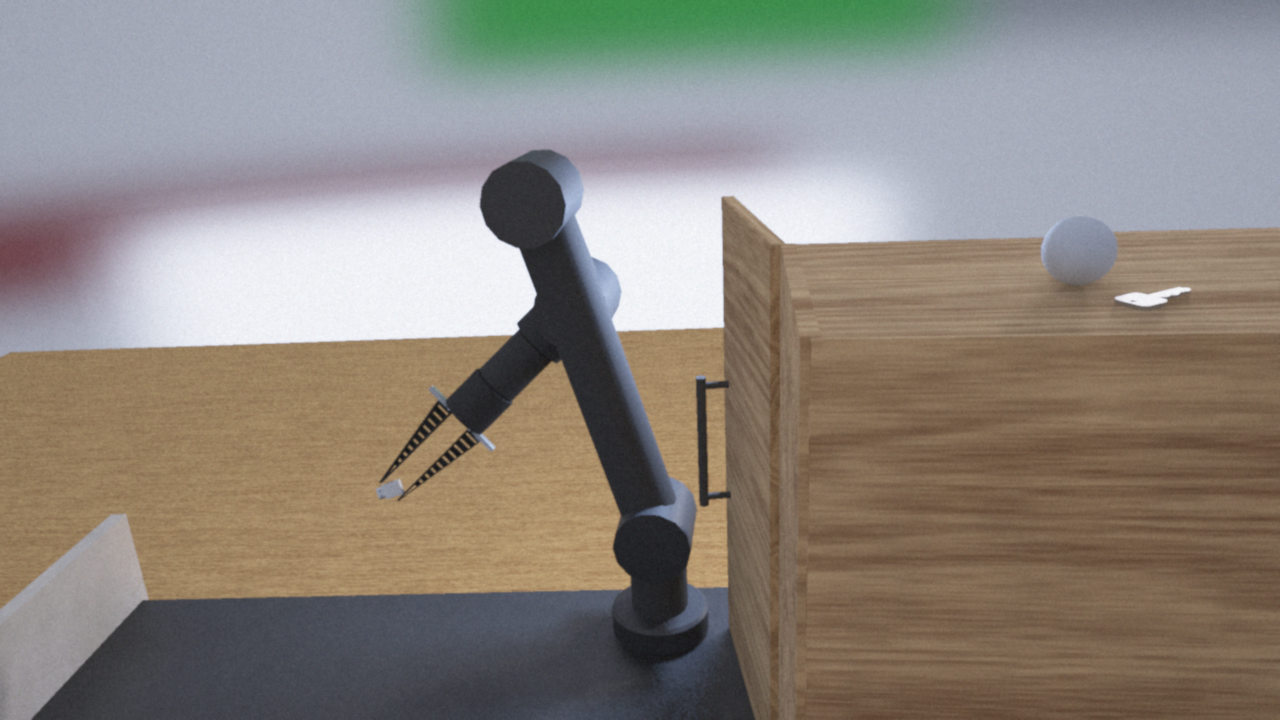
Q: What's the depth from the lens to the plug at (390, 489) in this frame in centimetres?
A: 110.7 cm
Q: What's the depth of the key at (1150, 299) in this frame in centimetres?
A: 52.5 cm
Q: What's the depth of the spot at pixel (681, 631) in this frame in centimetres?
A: 106.7 cm
